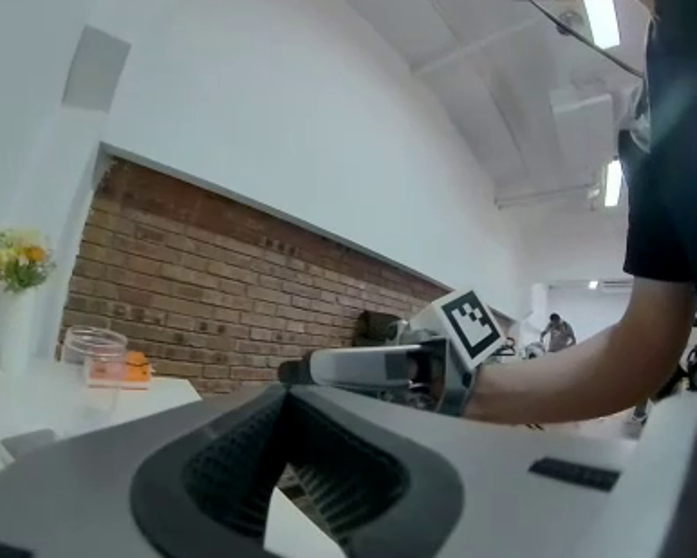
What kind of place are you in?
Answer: I'm in an indoor room with high white walls, a strip of exposed brick and bright ceiling lights.
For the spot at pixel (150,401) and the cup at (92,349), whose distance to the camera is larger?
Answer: The spot at pixel (150,401)
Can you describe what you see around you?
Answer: My dark gripper fingers are in the foreground, and beyond them a person's bare arm reaches in from the right, next to a device with a black and white marker cube. On the left are a vase of flowers, a clear container and something orange on a white surface. Behind it all is a wall that's part brick and part white, and another person is visible in the distance.
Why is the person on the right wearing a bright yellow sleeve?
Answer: The sleeve of the person on the right is actually black, not bright yellow.
